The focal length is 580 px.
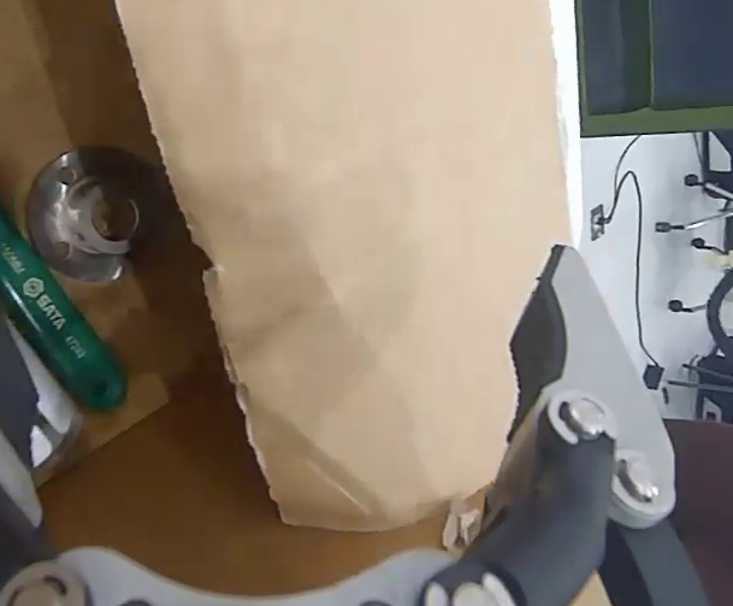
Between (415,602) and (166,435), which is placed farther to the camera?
(166,435)

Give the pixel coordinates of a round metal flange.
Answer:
[92, 206]

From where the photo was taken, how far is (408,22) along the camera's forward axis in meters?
0.15

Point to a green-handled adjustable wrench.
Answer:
[16,269]

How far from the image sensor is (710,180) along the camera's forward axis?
10.272ft

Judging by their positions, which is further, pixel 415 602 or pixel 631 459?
pixel 631 459

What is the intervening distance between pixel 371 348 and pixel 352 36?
8.6cm

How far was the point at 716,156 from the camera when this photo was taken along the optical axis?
10.320 feet

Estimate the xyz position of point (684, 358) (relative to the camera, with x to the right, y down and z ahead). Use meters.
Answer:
(1.559, 0.262, 3.173)

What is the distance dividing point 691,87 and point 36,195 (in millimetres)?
1321

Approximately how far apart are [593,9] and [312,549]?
1136 mm

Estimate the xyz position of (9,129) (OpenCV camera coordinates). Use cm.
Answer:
(-13.2, -6.3, 18.9)

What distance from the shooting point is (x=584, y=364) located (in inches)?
3.99

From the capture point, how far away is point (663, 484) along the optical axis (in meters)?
0.09

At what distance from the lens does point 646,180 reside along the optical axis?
2671 mm

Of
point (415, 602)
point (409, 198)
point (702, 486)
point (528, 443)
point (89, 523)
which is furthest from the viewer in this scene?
point (702, 486)

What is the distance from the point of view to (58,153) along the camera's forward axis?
0.20 meters

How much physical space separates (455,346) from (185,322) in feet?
0.43

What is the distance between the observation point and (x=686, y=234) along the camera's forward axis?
3033 millimetres
